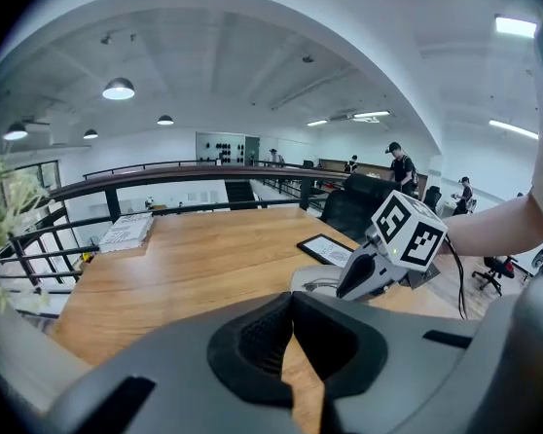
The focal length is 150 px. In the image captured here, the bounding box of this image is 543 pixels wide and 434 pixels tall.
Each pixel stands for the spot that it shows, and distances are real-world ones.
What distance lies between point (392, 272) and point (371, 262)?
54 millimetres

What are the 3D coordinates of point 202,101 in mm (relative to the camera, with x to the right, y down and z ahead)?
(-2667, -4326, 4565)

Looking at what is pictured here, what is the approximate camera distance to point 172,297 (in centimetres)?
29.2

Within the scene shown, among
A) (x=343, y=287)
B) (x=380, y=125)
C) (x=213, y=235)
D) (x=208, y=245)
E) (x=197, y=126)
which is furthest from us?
(x=197, y=126)

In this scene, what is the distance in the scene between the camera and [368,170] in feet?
16.13

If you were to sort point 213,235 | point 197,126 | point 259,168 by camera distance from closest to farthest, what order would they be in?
point 213,235
point 259,168
point 197,126

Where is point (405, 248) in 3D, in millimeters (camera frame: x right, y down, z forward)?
(145, 34, 121)

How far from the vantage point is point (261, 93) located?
4495 millimetres

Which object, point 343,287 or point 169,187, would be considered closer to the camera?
point 343,287

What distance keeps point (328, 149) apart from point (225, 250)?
7.07 m

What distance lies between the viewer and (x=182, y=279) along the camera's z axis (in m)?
0.35

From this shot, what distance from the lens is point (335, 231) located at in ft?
2.23

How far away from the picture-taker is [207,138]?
594.1 cm

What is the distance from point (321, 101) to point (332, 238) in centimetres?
578.4

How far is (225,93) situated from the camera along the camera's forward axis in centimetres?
458.1

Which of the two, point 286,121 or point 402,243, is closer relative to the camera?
point 402,243

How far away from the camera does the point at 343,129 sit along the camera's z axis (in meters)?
5.43

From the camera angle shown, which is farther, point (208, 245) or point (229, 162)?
point (229, 162)

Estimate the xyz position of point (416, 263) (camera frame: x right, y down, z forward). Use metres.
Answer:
(0.168, 0.054, 0.119)

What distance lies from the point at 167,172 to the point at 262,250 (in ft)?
2.26

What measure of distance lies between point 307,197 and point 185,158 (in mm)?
6566

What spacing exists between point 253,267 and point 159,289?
0.856 feet

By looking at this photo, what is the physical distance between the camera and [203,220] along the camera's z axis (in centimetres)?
69.0
